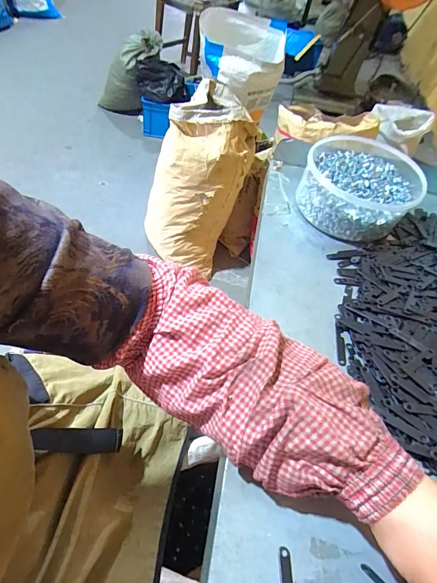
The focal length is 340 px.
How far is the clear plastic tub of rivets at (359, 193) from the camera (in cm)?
47.6
